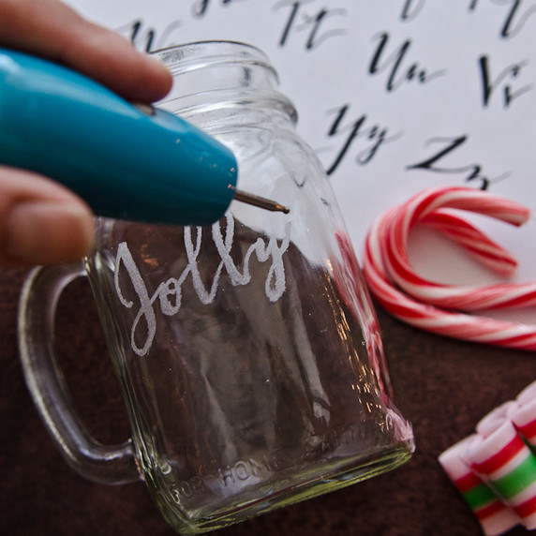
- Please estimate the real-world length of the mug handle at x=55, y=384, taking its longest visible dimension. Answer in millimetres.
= 63
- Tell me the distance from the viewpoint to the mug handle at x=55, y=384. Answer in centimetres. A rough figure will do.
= 24
